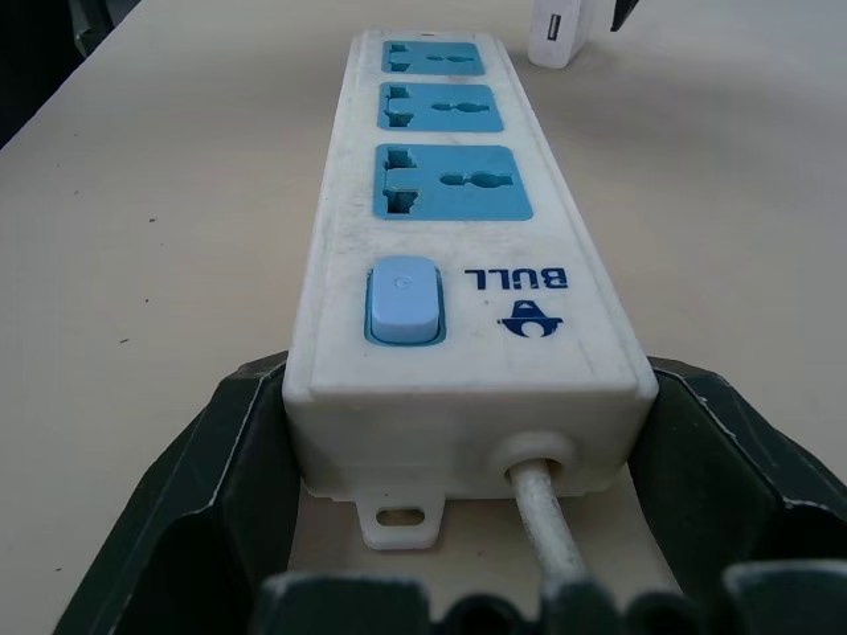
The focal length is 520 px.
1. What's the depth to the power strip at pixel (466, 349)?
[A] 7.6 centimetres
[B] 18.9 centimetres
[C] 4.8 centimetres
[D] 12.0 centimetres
[A] 7.6 centimetres
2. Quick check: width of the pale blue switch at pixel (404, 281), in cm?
1.0 centimetres
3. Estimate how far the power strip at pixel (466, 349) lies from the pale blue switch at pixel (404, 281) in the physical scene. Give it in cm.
1.5 centimetres
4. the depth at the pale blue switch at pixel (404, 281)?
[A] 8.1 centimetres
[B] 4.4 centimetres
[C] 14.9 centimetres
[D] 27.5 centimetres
[A] 8.1 centimetres
